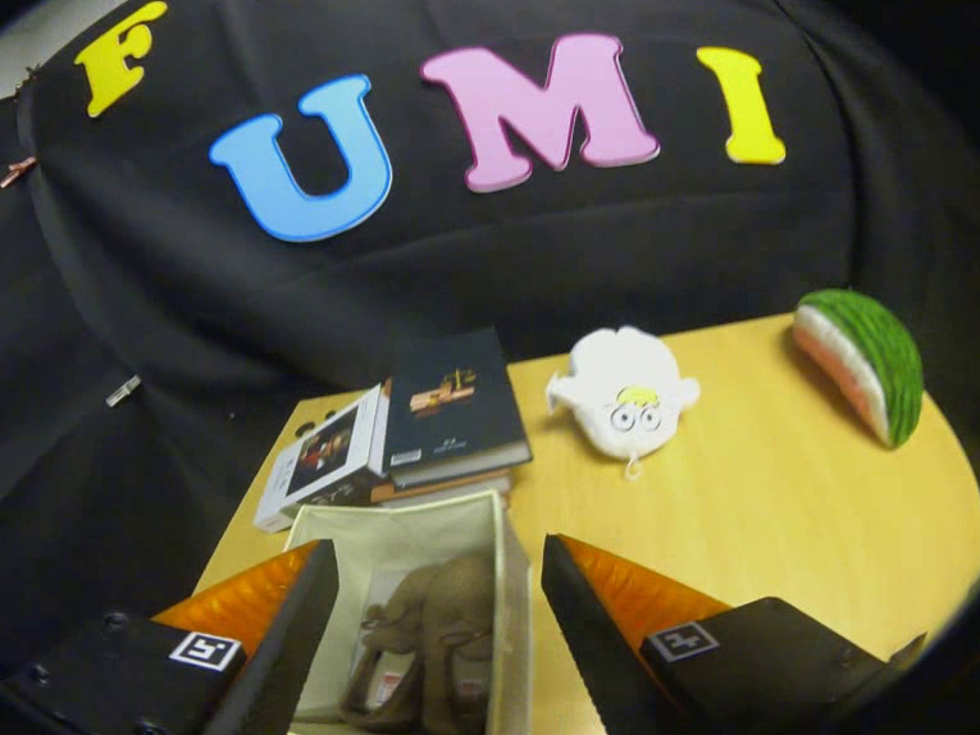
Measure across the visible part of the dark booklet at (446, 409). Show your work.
Actual size ≈ 16.3 cm
Edges: (388, 423), (514, 393)
Size in pixels = √((514 − 388)² + (423 − 393)²) = 130 px
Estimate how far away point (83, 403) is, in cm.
71.6
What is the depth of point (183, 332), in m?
0.856
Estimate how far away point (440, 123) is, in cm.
57.3
